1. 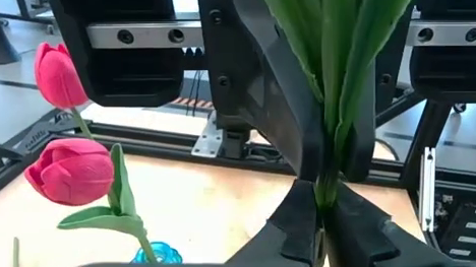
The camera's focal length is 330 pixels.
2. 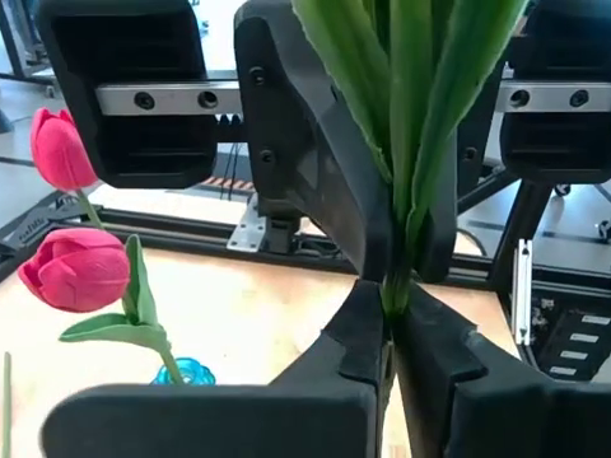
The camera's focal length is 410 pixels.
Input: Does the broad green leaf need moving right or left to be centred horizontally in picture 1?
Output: right
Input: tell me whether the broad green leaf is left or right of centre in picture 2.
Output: left
